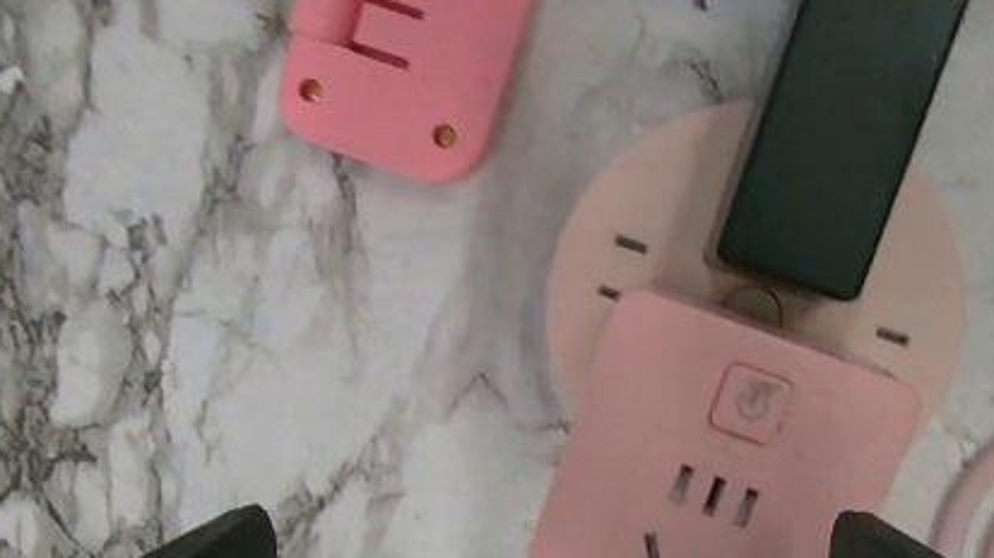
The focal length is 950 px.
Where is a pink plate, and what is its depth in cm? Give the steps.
Position in the image: (410, 32)
Edges: (294, 0), (514, 68)
Size in pixels = √((514 − 294)² + (68 − 0)²) = 230 px
Physical size ≈ 5.9 cm
Depth = focal length × physical size / size in pixels = 950 × 5.9 / 230 = 24.4 cm
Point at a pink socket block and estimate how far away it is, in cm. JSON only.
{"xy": [730, 477], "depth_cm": 17.5}
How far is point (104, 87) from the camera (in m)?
0.26
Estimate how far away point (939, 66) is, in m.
0.17
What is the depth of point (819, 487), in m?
0.17
